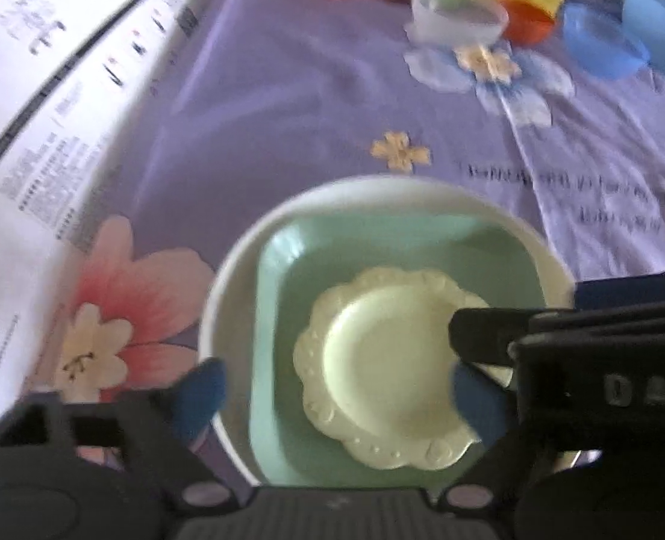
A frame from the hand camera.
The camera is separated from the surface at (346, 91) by 31.1 cm.
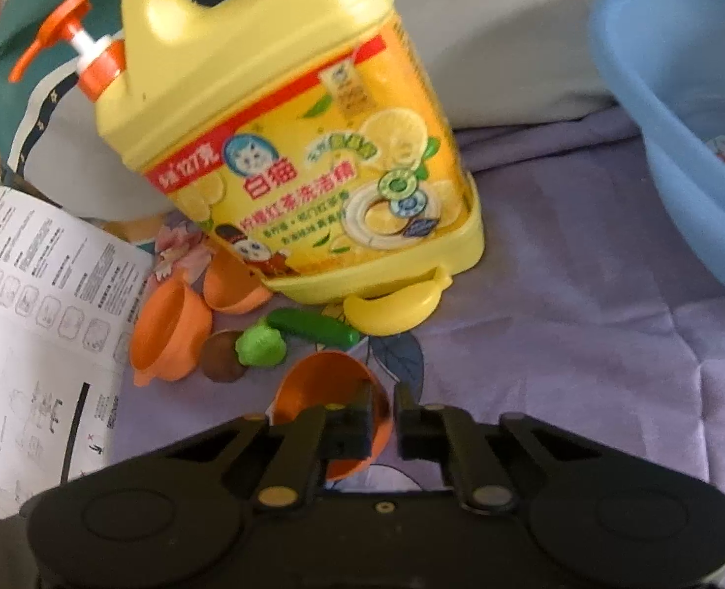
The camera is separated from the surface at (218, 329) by 29.4 cm.
